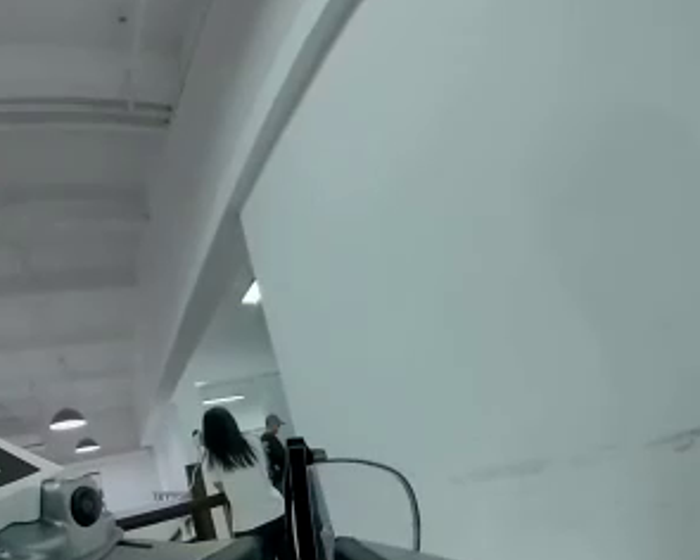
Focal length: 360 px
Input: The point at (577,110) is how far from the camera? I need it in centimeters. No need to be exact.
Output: Around 49 cm
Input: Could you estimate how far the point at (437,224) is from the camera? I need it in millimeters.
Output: Around 687 mm
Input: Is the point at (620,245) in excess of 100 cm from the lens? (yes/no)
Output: No
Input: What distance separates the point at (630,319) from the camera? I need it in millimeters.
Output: Around 424 mm
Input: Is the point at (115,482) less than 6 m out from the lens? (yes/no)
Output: Yes
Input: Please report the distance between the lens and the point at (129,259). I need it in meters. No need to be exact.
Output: Around 3.40 m
